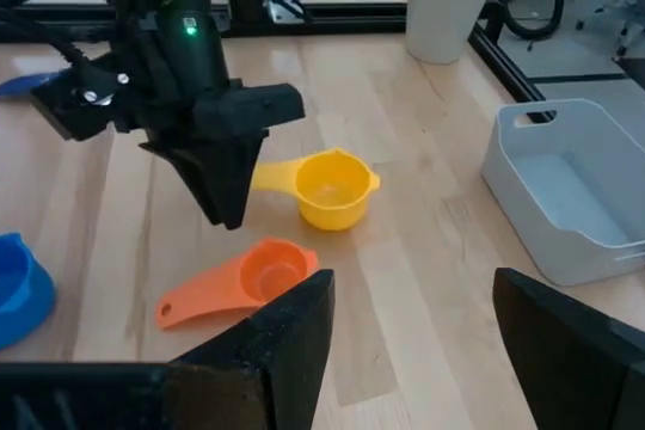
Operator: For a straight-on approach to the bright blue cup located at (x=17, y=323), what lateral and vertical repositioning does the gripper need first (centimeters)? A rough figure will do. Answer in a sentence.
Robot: To aim the arm at the bright blue cup located at (x=17, y=323), jog it 27 centimeters to the left and 11 centimeters down.
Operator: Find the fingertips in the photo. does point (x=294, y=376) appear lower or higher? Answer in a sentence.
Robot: In the photo, point (x=294, y=376) appears lower than the fingertips.
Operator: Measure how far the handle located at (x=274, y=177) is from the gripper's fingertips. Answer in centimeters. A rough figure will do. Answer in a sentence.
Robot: The handle located at (x=274, y=177) sits 29 centimeters from the gripper's fingertips.
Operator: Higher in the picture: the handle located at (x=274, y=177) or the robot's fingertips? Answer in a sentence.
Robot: In the picture, the handle located at (x=274, y=177) appears higher than the robot's fingertips.
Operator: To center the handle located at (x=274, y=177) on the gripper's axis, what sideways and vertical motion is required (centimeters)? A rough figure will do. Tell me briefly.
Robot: You'd move 11 centimeters to the left and 4 centimeters down.
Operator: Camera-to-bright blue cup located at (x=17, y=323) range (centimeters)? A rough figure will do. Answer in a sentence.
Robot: The picture puts the bright blue cup located at (x=17, y=323) at a depth of 28 centimeters.
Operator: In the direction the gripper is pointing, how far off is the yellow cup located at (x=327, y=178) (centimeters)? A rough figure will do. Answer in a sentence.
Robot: The along-axis distance from the fingertips to the yellow cup located at (x=327, y=178) works out to 30 centimeters.
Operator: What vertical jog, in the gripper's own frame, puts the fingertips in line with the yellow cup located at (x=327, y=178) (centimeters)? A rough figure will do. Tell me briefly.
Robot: Move the gripper 5 centimeters down.
